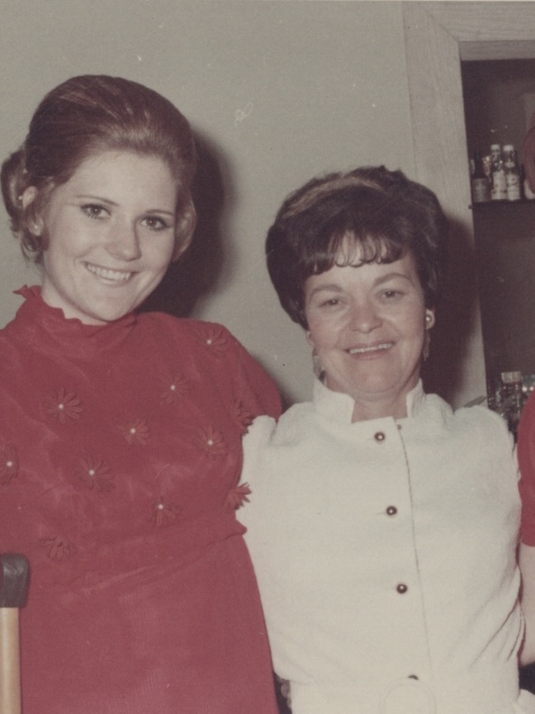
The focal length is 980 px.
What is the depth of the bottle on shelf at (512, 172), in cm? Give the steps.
Endpoints: (508, 144), (516, 200)
Actual size ≈ 19.7 cm
Apparent size = √((516 − 508)² + (200 − 144)²) = 57 px
Depth = focal length × actual size ÷ apparent size = 980 × 19.7 ÷ 57 = 338.7 cm
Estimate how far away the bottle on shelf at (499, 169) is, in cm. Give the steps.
Endpoints: (498, 144), (499, 200)
Actual size ≈ 19.1 cm
Apparent size = √((499 − 498)² + (200 − 144)²) = 56 px
Depth = focal length × actual size ÷ apparent size = 980 × 19.1 ÷ 56 = 334.2 cm
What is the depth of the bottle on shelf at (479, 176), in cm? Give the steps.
Endpoints: (478, 154), (482, 202)
Actual size ≈ 16.2 cm
Apparent size = √((482 − 478)² + (202 − 154)²) = 48 px
Depth = focal length × actual size ÷ apparent size = 980 × 16.2 ÷ 48 = 330.8 cm
